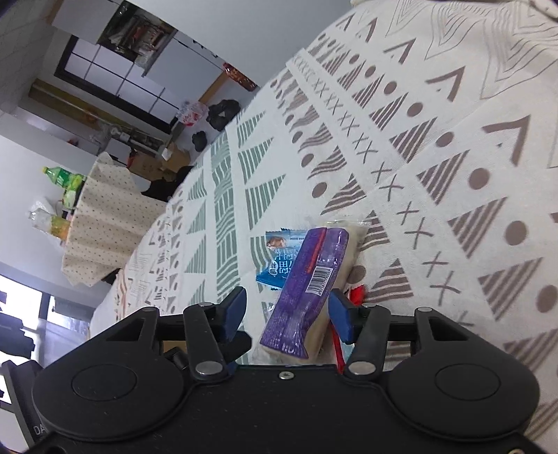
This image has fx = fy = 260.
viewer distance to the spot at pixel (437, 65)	7.1in
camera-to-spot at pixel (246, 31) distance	39.9in
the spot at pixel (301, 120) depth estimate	12.2in
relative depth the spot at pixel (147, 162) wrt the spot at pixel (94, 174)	43.9in
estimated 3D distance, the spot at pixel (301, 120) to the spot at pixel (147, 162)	80.0in
